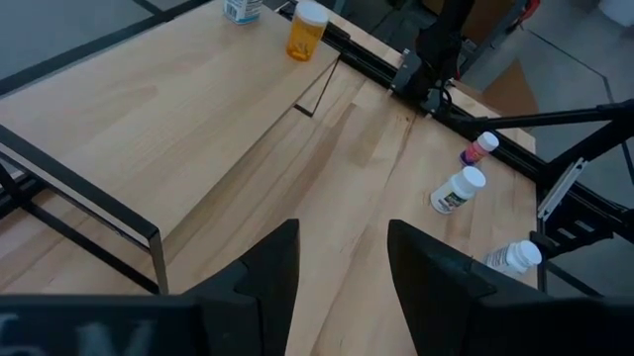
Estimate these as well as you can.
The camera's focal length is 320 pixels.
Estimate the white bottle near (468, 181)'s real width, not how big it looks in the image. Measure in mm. 45
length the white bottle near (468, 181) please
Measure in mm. 102
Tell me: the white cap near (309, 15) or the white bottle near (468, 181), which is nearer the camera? white cap
